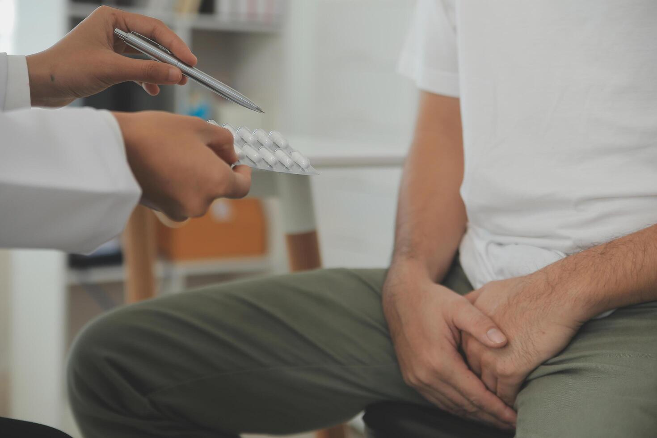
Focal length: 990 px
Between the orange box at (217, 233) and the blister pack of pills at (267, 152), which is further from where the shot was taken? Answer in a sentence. Between the orange box at (217, 233) and the blister pack of pills at (267, 152), the one that lies farther from the camera is the orange box.
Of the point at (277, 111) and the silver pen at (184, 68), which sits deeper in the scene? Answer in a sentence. For the point at (277, 111) versus the silver pen at (184, 68), the deeper object is the point at (277, 111).
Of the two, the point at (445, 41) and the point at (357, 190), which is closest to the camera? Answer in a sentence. Between the point at (445, 41) and the point at (357, 190), the one closer to the camera is the point at (445, 41).
